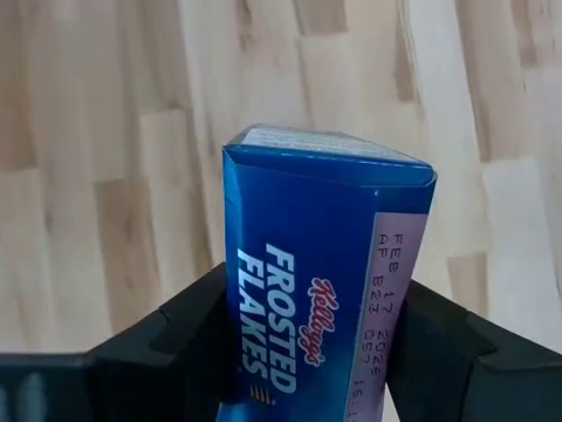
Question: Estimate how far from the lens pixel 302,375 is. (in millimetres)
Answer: It's about 79 mm away.

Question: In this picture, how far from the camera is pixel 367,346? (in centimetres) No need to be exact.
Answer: Around 8 cm.

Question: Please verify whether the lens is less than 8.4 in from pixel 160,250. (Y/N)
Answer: N.

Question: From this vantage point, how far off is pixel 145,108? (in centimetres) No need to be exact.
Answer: 30 cm, roughly.

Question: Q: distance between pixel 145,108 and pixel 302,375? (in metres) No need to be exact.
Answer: Around 0.28 m.

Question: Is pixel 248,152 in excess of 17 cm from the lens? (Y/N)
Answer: N.

